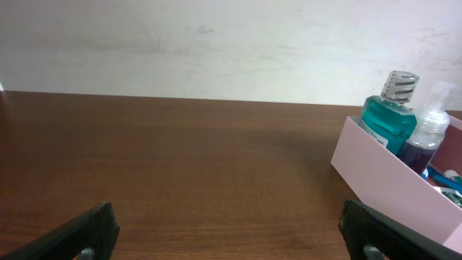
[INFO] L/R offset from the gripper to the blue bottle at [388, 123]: right 0.203 m
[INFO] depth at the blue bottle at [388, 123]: 0.300 m
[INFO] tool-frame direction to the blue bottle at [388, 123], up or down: down
